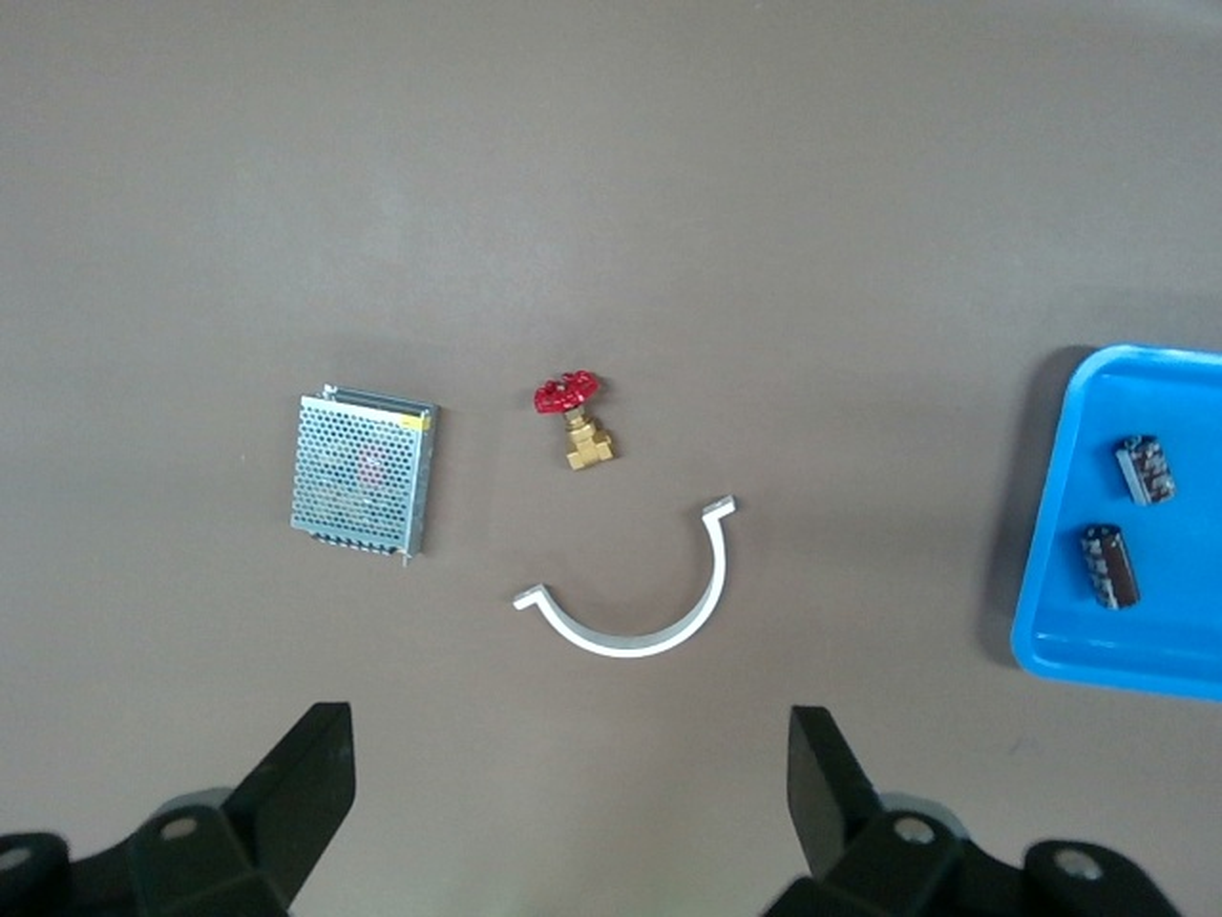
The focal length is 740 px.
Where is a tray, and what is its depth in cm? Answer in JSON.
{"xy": [1159, 644], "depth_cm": 59.9}
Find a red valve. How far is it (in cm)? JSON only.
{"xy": [566, 392], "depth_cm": 56.4}
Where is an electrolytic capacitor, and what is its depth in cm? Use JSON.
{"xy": [1104, 553], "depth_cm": 56.4}
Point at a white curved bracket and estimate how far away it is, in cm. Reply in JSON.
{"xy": [625, 648], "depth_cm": 62.1}
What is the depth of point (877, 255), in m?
0.562
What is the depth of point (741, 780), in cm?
65.4
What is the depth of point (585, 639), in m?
0.621
